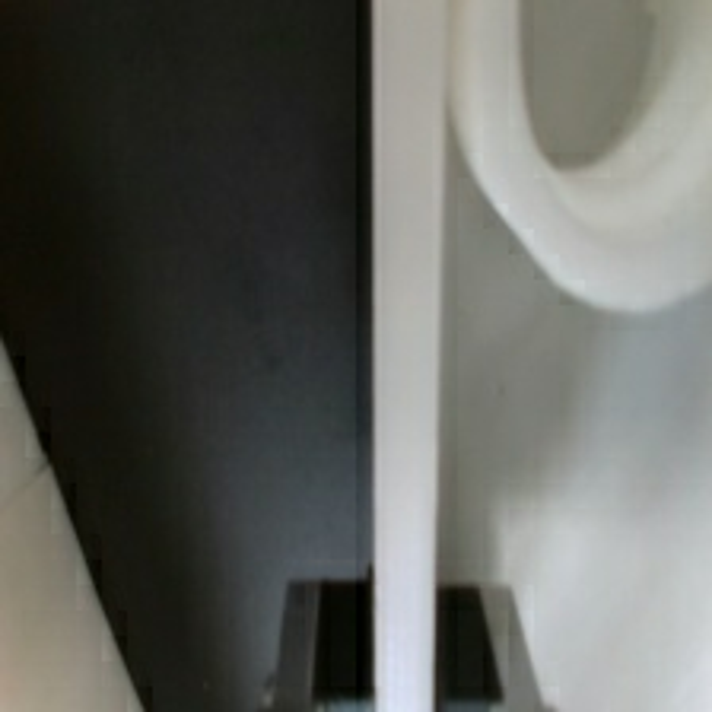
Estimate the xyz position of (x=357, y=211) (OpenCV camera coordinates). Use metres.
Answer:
(-0.001, -0.014, 0.090)

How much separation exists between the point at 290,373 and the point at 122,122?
3.9 centimetres

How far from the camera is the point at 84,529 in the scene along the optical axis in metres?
0.103

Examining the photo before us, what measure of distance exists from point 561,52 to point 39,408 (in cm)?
10.0

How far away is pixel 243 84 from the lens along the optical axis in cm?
8.6

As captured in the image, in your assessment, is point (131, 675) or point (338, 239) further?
point (131, 675)

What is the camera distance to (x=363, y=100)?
0.086 meters

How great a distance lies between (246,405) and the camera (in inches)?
3.82

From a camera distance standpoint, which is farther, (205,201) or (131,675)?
(131,675)

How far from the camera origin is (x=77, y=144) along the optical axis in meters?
0.090

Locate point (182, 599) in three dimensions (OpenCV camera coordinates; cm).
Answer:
(-3.8, 2.9, 10.6)

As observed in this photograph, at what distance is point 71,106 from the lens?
8.9 cm

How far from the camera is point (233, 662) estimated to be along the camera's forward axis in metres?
0.108

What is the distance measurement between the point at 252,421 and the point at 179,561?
0.081 ft

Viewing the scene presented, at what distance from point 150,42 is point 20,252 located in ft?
0.116

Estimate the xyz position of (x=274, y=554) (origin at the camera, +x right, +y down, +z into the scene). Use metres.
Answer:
(-0.018, 0.023, 0.103)

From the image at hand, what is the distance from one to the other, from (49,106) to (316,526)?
0.213 ft

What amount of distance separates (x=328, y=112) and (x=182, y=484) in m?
0.051

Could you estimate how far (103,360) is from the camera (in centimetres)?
9.7

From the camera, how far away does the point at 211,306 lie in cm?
9.4
